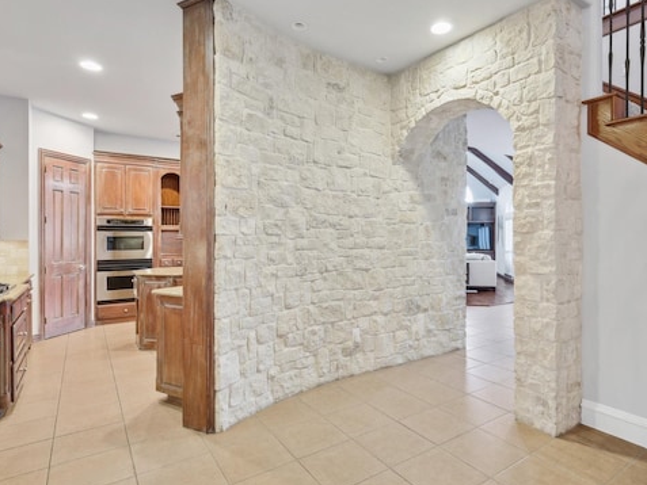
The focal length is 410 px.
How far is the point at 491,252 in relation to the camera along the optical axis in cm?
1141

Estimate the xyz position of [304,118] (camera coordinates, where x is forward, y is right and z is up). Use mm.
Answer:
(3434, -145, 1038)

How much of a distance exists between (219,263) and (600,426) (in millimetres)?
2773

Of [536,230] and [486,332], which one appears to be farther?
[486,332]

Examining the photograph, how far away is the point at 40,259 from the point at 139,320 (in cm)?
150

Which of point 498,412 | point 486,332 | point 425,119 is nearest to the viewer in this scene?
point 498,412

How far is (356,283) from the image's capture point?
3803 mm

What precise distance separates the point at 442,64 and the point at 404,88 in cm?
51

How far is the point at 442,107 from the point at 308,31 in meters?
1.28

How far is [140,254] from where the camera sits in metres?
6.57

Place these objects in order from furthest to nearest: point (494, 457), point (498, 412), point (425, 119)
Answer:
point (425, 119), point (498, 412), point (494, 457)

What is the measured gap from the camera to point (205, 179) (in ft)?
9.20

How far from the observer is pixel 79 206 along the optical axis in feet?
19.7

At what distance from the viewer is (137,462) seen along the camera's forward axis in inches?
100

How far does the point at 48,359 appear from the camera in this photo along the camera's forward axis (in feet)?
15.3

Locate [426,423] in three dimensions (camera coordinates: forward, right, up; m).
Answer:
(2.84, 0.74, -1.28)

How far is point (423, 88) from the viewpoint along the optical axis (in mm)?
3626

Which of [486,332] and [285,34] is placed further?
[486,332]

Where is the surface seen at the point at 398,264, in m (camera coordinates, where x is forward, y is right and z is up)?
(4.07, 0.76, -0.22)

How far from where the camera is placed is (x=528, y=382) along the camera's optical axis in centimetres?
271

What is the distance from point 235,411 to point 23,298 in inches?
93.4

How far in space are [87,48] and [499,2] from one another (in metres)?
3.37
